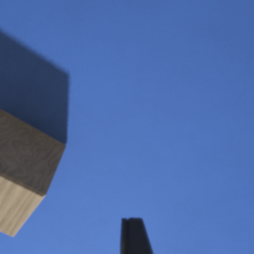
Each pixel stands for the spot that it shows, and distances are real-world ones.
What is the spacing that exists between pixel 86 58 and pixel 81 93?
0.021 m

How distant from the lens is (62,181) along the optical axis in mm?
196

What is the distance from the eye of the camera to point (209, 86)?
15.1cm

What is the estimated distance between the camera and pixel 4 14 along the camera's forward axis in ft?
0.450

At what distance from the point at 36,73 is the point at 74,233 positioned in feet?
0.455

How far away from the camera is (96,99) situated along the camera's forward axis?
0.160 metres

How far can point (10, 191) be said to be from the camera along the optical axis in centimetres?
14.1

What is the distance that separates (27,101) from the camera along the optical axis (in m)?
0.163

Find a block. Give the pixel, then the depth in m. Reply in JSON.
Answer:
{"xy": [4, 173], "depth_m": 0.136}

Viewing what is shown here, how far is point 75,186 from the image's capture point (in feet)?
0.651

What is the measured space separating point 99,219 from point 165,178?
6.6 cm

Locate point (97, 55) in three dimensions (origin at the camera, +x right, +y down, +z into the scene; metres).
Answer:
(-0.016, -0.037, 0.145)

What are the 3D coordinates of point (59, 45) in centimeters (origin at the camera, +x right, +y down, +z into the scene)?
(-3.5, -4.2, 14.4)

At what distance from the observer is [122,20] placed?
13.5cm
